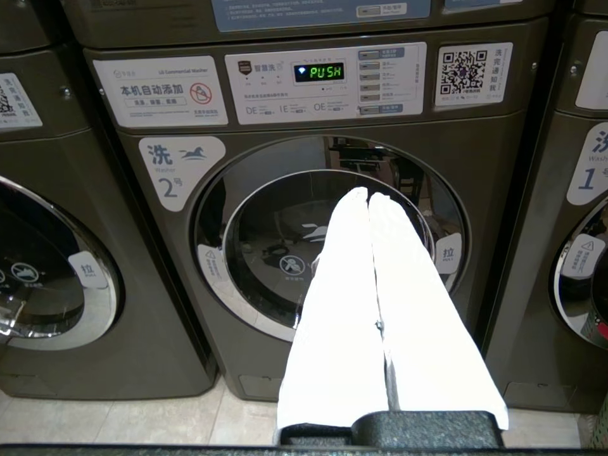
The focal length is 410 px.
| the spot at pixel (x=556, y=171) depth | 25.9 in. |
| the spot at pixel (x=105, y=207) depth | 32.3 in. |
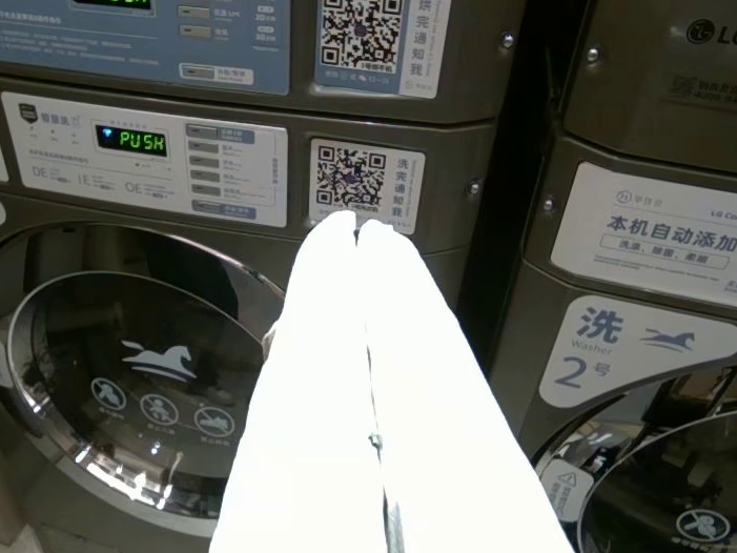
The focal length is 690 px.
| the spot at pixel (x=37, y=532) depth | 47.1 in. |
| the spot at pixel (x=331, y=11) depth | 21.0 in. |
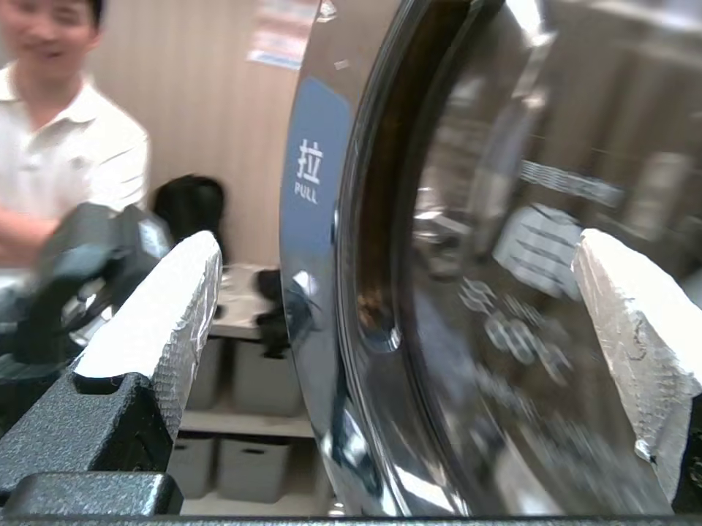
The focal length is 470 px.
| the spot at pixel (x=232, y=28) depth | 59.8 in. |
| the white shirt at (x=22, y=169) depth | 40.3 in. |
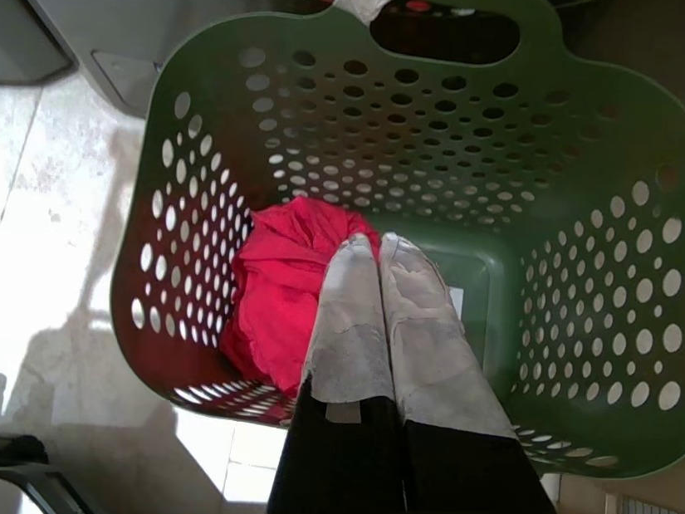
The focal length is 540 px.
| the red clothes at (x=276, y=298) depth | 21.6 in. |
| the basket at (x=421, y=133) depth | 19.0 in. |
